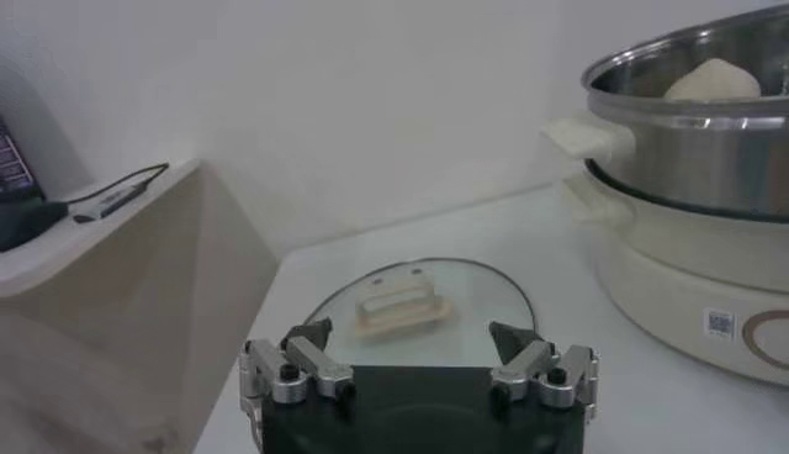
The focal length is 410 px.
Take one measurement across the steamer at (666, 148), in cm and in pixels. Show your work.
Physical size ≈ 29.6 cm
Edge pixels: (666, 35), (666, 343)
Size in the image = 343 − 35 = 308 px
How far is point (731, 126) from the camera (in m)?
0.230
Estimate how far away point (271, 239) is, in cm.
72.7
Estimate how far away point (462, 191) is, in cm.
67.4
